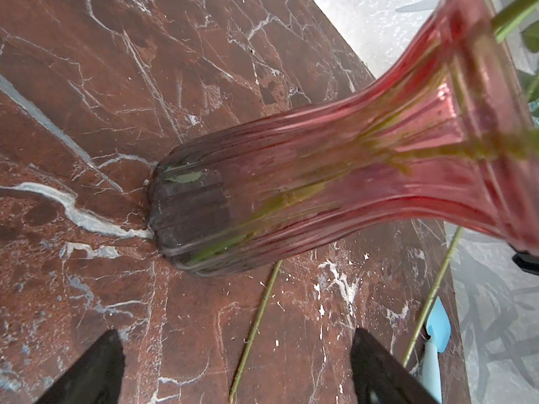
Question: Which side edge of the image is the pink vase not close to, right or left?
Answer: left

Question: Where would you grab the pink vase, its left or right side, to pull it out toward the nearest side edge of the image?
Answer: right

